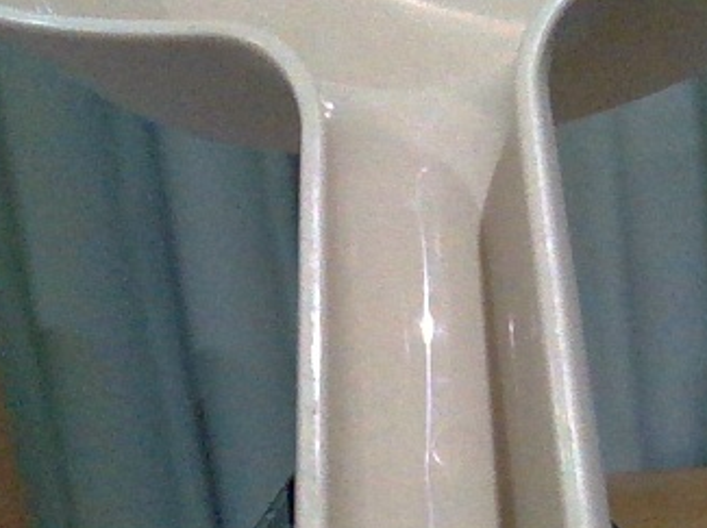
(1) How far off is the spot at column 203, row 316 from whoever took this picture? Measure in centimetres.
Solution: It's roughly 78.1 centimetres from the lens.
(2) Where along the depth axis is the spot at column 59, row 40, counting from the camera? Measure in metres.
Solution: Maybe 0.120 metres.
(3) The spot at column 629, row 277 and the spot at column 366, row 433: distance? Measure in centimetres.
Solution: They're about 78.5 centimetres apart.
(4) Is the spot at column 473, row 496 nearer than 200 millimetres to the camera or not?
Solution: yes
